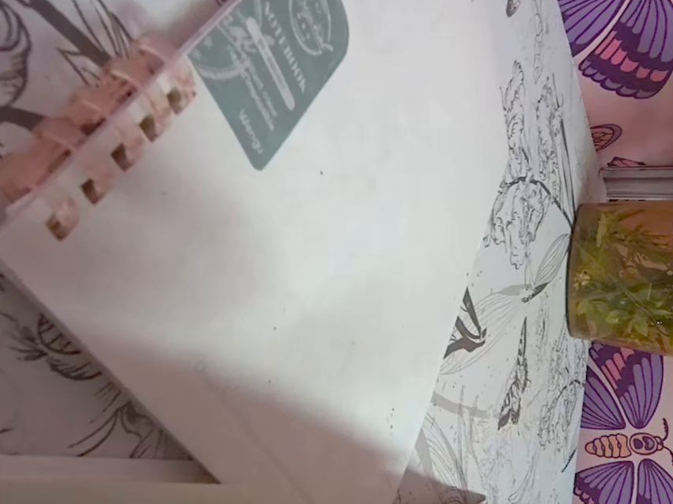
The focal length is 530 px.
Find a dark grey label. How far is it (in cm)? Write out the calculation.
Pixel: (266, 59)
Opposite edges: (238, 4), (321, 88)
Apparent size = √((321 − 238)² + (88 − 4)²) = 118 px
Actual size ≈ 3.4 cm
Distance from the camera = focal length × actual size / apparent size = 530 × 3.4 / 118 = 15.3 cm
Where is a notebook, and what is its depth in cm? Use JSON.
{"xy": [245, 223], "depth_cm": 13.9}
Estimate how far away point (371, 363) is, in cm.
19.8
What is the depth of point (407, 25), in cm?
20.8
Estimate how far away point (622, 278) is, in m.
0.547
